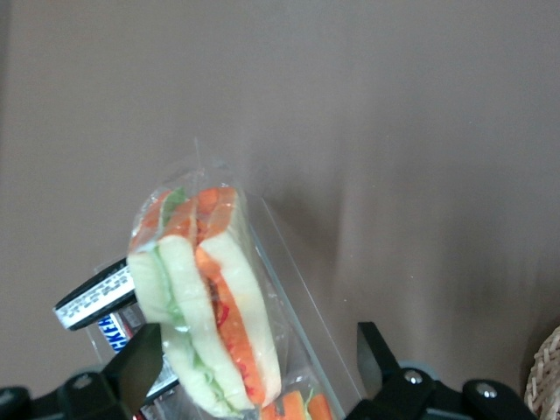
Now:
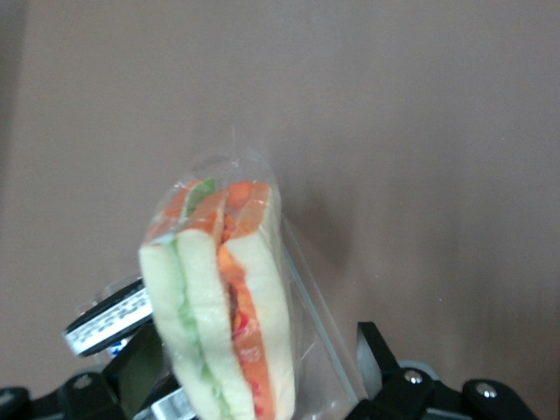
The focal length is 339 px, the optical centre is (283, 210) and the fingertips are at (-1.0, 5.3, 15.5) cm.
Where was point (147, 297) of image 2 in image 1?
[128, 276]
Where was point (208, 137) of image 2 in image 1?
[190, 132]
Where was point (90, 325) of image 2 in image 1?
[77, 302]
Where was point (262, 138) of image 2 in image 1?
[242, 133]
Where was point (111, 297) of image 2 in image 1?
[96, 275]
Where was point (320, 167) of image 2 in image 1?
[299, 159]
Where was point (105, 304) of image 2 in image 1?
[90, 283]
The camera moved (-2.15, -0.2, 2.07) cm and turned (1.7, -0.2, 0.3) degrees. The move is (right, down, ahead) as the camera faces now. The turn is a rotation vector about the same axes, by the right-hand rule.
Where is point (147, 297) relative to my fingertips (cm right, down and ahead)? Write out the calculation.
Match in image 1: (128, 276)
Lens distortion: small
Without the rotation = (128, 276) rotated by (-1.7, 0.2, -0.3) degrees = (129, 287)
Parallax in x = 129 - 147 = -18 px
Pixels from centre = 129 - 283 = -154 px
Depth = (focal length × move right - pixels from centre × move ahead) / parallax = (339 × (-2.15) - (-154) × 2.07) / (-18) = (-728.85 - (-318.78)) / (-18) = -410.07 / (-18) = 22.8 cm
Right of the camera ≈ -9.3 cm
Down from the camera ≈ 5.9 cm
Offset = (right, down, depth) - fingertips = (-9.3, 5.9, 22.8) - (-1.0, 5.3, 15.5) = (-8.3, 0.6, 7.3) cm
Between the fingers? no
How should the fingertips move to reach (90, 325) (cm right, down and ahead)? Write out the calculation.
Match in image 1: (77, 302)
Lens distortion: small
Without the rotation = (77, 302) rotated by (-1.7, 0.2, -0.3) degrees = (77, 314)
Parallax in x = 77 - 90 = -13 px
Pixels from centre = 77 - 283 = -206 px
Depth = (focal length × move right - pixels from centre × move ahead) / parallax = (339 × (-2.15) - (-206) × 2.07) / (-13) = (-728.85 - (-426.42)) / (-13) = -302.43 / (-13) = 23.3 cm
Right of the camera ≈ -13.5 cm
Down from the camera ≈ 8.1 cm
Offset = (right, down, depth) - fingertips = (-13.5, 8.1, 23.3) - (-1.0, 5.3, 15.5) = (-12.5, 2.8, 7.8) cm
Between the fingers? no
